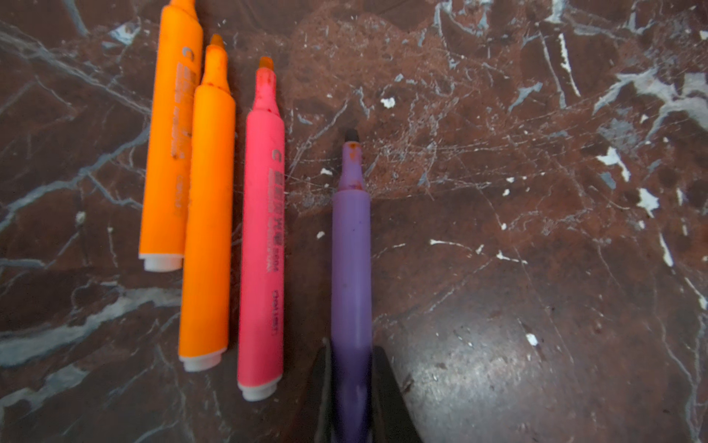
Length of the pink pen at (262,249)?
12.5 cm
Measure the width of the pink pen at (262,249) from the image.
1.5 cm
Depth to the purple pen at (350,268), please.
8.8 cm
